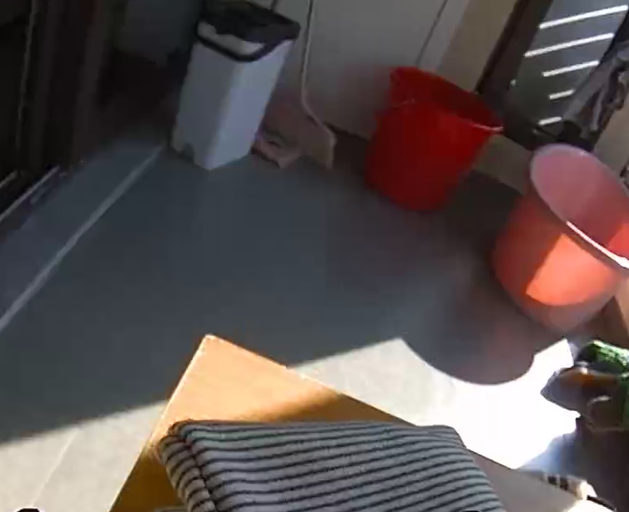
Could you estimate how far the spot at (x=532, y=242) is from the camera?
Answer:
1.50 m.
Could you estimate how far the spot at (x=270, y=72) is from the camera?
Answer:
1.47 m.
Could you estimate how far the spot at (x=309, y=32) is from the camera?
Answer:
1.76 m.
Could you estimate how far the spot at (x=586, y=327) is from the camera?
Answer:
1.58 m.
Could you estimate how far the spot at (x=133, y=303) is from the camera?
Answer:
1.06 m.
